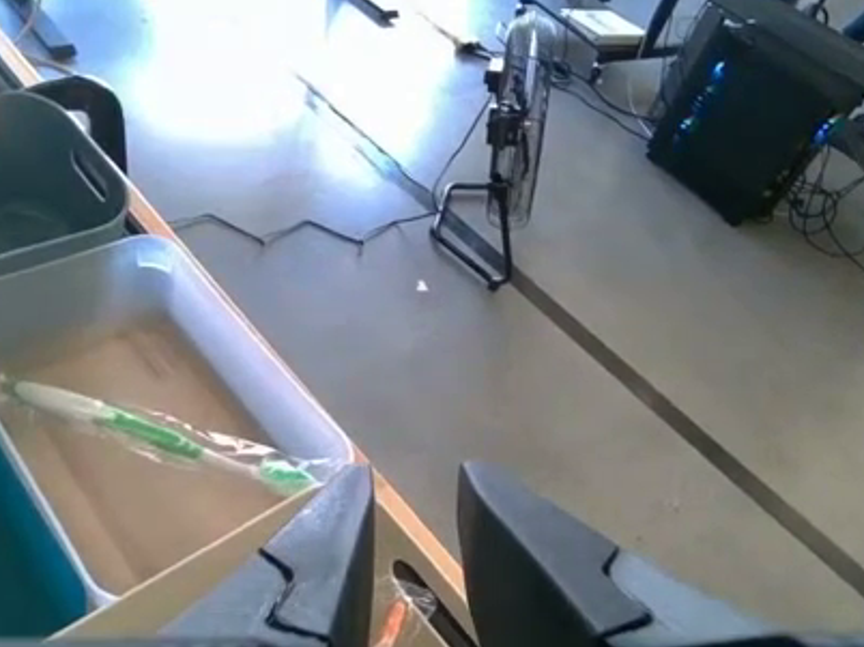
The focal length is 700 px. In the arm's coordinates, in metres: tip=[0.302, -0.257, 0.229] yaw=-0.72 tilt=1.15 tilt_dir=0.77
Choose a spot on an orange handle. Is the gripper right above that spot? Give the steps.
Orange handle: pixel (398, 617)
Spot straight below the gripper: below the image
Gap right in the image ~ 0.041 m
Gap up in the image ~ 0.064 m
Image right, in the arm's axes = (cos(yaw), sin(yaw)) = (cos(-0.72), sin(-0.72)) = (0.752, -0.659)
Image up, in the arm's axes = (-sin(yaw), cos(yaw)) = (0.659, 0.752)
Move = gap right * image right + gap up * image up = 0.041 * (0.752, -0.659) + 0.064 * (0.659, 0.752) = (0.073, 0.021) m
Goal = tip + move = (0.302, -0.257) + (0.073, 0.021) = (0.375, -0.236) m
Length of the move = sqrt(0.073**2 + 0.021**2) = 0.076 m
Lined up (within 0.02 m)? 0.076 >= 0.02, so no
